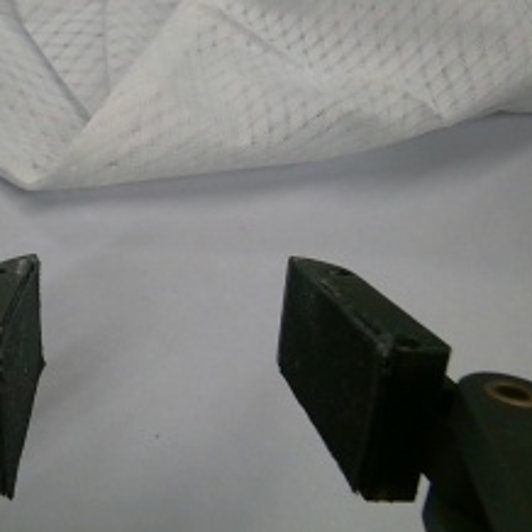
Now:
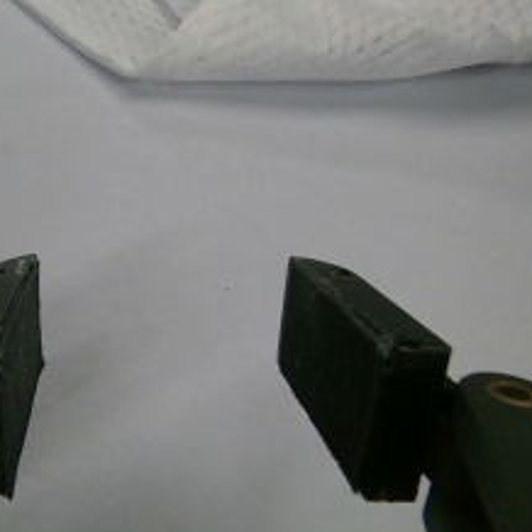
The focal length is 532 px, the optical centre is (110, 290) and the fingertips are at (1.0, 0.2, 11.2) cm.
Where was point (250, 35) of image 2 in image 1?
[164, 133]
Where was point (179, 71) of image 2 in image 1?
[87, 179]
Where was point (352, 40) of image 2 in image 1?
[276, 129]
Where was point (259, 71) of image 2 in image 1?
[178, 171]
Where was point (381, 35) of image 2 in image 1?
[308, 121]
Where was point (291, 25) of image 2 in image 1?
[209, 118]
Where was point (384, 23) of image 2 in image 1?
[310, 107]
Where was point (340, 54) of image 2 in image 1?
[264, 146]
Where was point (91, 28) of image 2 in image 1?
out of view
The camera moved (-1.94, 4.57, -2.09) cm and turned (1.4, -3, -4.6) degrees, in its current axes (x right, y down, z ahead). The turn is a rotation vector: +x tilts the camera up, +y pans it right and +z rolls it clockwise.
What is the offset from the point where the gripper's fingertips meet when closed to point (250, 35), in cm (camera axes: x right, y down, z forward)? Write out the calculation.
Match in image 1: (164, 133)
Lens distortion: small
Corrected for the turn = (164, 133) rotated by (-1.4, 3, 4.6) degrees = (204, 152)
Shift in y = 152 - 35 = 117 px
Pixels from centre = 152 - 290 = -138 px
Depth = (focal length * move down - pixels from centre * move ahead) / shift = (532 * 4.57 - (-138) * (-2.09)) / 117 = (2431.24 - 288.42) / 117 = 2142.82 / 117 = 18.3 cm
Right of the camera ~ 4.9 cm
Down from the camera ~ -8.9 cm
From the fingertips = (right, down, depth) - fingertips = (4.9, -8.9, 18.3) - (1.0, 0.2, 11.2) = (3.9, -9.1, 7.1) cm
Would the fingertips close on that exact spot? no
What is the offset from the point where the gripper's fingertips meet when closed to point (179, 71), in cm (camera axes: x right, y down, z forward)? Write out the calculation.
Match in image 1: (87, 179)
Lens distortion: small
Corrected for the turn = (87, 179) rotated by (-1.4, 3, 4.6) degrees = (123, 192)
Shift in y = 192 - 71 = 121 px
Pixels from centre = 192 - 290 = -98 px
Depth = (focal length * move down - pixels from centre * move ahead) / shift = (532 * 4.57 - (-98) * (-2.09)) / 121 = (2431.24 - 204.82) / 121 = 2226.42 / 121 = 18.4 cm
Right of the camera = (x - centre x) * depth / focal length = (179 - 110) * 18.4 / 532 = 2.4 cm
Down from the camera = (y - centre y) * depth / focal length = (71 - 290) * 18.4 / 532 = -7.6 cm
From the fingertips = (right, down, depth) - fingertips = (2.4, -7.6, 18.4) - (1.0, 0.2, 11.2) = (1.4, -7.8, 7.2) cm
Would the fingertips close on that exact spot? no
